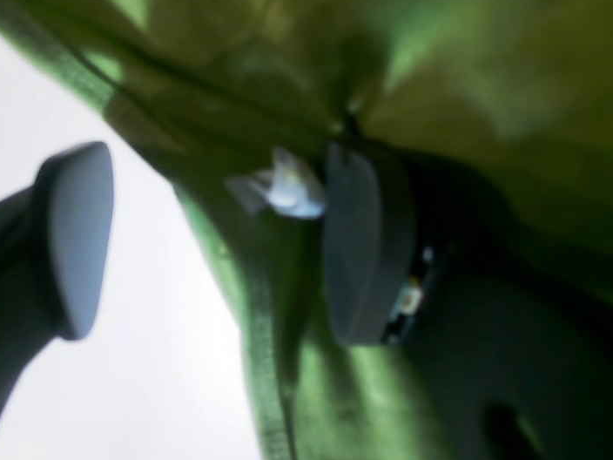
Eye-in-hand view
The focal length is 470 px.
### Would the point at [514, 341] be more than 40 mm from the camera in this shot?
Yes.

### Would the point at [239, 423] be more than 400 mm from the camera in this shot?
No.

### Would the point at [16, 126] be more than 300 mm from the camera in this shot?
No.

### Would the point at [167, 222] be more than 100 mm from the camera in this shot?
Yes.

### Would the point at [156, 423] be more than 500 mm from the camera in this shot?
No.

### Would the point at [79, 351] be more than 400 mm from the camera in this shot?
No.

